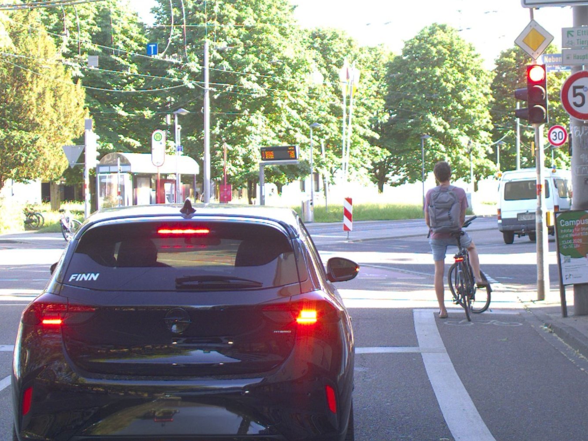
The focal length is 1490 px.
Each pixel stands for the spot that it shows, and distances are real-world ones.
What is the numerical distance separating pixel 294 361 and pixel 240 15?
222 feet

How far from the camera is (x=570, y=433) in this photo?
373 inches

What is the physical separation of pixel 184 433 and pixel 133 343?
1.58 ft

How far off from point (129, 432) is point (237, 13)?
67.8 m

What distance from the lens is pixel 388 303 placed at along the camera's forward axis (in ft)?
66.6

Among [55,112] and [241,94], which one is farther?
[241,94]

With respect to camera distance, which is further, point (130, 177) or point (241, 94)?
point (241, 94)

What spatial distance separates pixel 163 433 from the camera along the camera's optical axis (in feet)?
22.6

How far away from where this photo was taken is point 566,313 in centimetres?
1877

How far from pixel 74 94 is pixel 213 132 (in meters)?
13.3

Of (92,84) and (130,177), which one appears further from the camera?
(92,84)

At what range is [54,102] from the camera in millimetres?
62448

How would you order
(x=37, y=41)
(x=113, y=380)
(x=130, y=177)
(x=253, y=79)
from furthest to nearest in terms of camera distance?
(x=253, y=79)
(x=37, y=41)
(x=130, y=177)
(x=113, y=380)

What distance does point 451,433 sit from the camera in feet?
31.0

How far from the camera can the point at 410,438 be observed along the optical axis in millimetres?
9449

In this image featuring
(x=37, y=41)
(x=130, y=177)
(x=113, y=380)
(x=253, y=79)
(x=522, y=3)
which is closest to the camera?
(x=113, y=380)

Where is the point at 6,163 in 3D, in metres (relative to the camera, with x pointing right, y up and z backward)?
(-12.48, 2.45, -64.55)

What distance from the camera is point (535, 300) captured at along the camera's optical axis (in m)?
21.1

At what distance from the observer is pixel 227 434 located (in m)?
6.90

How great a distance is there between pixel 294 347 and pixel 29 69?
58058 mm

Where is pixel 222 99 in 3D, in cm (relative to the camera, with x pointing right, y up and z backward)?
(-371, 624, -7761)

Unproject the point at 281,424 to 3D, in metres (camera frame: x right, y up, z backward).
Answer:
(-0.06, -0.94, -6.89)

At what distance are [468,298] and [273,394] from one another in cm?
1178
